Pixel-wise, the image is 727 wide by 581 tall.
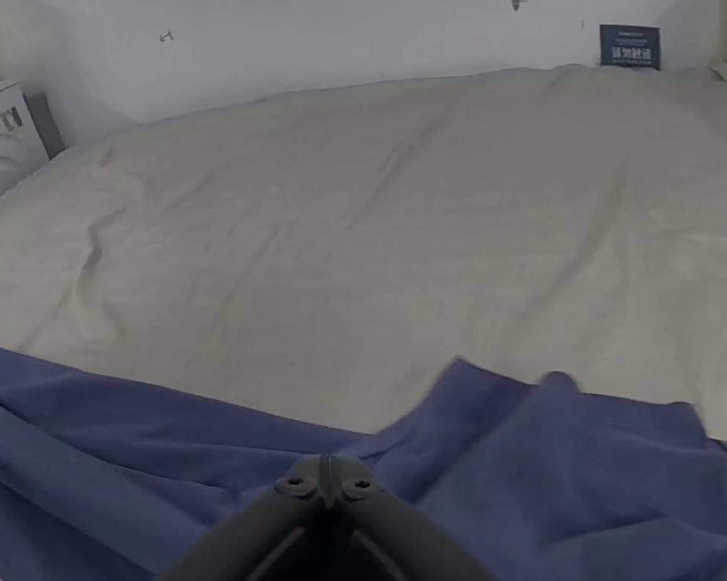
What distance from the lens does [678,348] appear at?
0.755ft

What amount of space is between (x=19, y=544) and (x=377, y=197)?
432 millimetres

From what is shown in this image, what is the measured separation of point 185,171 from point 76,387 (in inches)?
17.92

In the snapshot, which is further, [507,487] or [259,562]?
[507,487]

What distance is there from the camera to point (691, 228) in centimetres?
31.4

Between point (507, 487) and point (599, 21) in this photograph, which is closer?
point (507, 487)

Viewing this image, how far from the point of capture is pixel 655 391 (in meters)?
0.21

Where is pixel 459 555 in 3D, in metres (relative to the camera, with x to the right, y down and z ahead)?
(0.018, 0.047, 0.066)

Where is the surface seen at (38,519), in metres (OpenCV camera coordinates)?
(-0.195, 0.145, 0.184)

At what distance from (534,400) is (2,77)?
2.01m

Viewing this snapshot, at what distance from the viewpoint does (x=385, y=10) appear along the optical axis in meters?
0.91

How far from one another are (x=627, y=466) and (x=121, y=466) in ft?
0.91

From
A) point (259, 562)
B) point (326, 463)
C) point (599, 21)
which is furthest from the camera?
point (599, 21)

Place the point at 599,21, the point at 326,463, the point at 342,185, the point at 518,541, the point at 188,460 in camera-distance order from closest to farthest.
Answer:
1. the point at 326,463
2. the point at 518,541
3. the point at 188,460
4. the point at 342,185
5. the point at 599,21

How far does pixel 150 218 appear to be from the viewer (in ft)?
1.64

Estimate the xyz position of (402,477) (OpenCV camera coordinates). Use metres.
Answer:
(0.020, 0.090, 0.192)

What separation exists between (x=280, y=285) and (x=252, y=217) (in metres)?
0.14

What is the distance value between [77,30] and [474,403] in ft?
5.16

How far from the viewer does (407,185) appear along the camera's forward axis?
0.45 m

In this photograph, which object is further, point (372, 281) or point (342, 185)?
point (342, 185)

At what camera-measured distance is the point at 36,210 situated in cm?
66.2

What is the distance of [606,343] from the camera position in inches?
9.79

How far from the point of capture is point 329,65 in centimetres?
102.4
